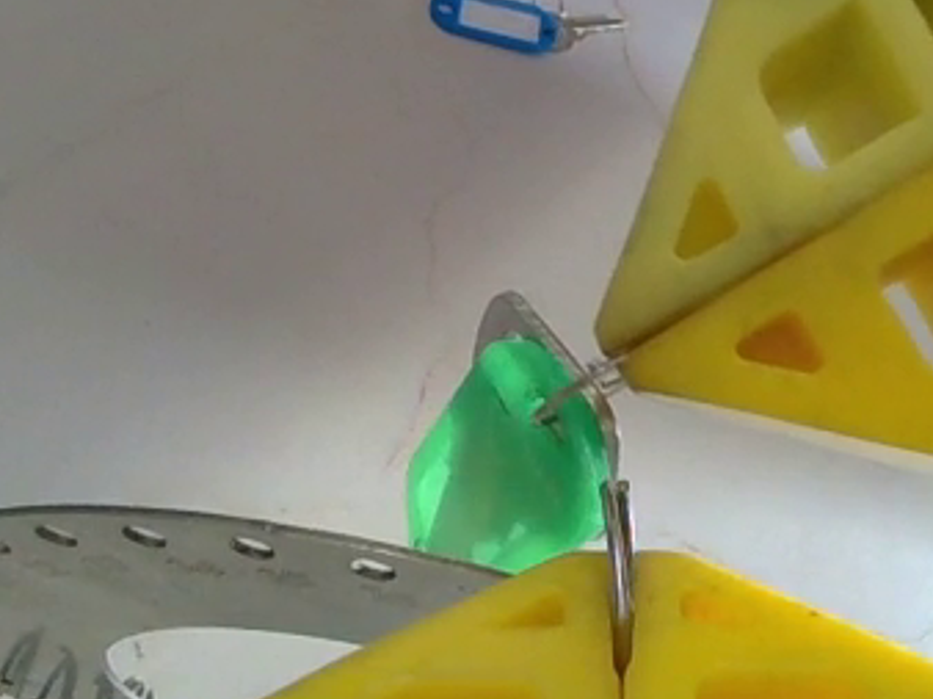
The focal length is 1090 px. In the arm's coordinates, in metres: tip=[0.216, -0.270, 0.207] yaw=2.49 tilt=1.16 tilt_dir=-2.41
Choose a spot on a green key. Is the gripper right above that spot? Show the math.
Green key: pixel (495, 473)
Going straight down, the gripper lands: below the image
Error right in the image ~ -0.005 m
Error up in the image ~ 0.024 m
Image right, in the arm's axes = (cos(yaw), sin(yaw)) = (cos(2.49), sin(2.49)) = (-0.795, 0.606)
Image up, in the arm's axes = (-sin(yaw), cos(yaw)) = (-0.606, -0.795)
Move = error right * image right + error up * image up = -0.005 * (-0.795, 0.606) + 0.024 * (-0.606, -0.795) = (-0.011, -0.022) m
Target = tip + move = (0.216, -0.270) + (-0.011, -0.022) = (0.205, -0.292) m
Length of the move = sqrt((-0.011)**2 + (-0.022)**2) = 0.025 m
Lined up (within 0.02 m)? 0.025 >= 0.02, so no
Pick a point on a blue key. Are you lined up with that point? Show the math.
Blue key: pixel (495, 20)
Going straight down, the gripper lands: below the image
Error right in the image ~ 0.024 m
Error up in the image ~ 0.276 m
Image right, in the arm's axes = (cos(yaw), sin(yaw)) = (cos(2.49), sin(2.49)) = (-0.795, 0.606)
Image up, in the arm's axes = (-sin(yaw), cos(yaw)) = (-0.606, -0.795)
Move = error right * image right + error up * image up = 0.024 * (-0.795, 0.606) + 0.276 * (-0.606, -0.795) = (-0.186, -0.205) m
Target = tip + move = (0.216, -0.270) + (-0.186, -0.205) = (0.030, -0.475) m
Length of the move = sqrt((-0.186)**2 + (-0.205)**2) = 0.277 m
Lined up (within 0.02 m)? 0.277 >= 0.02, so no
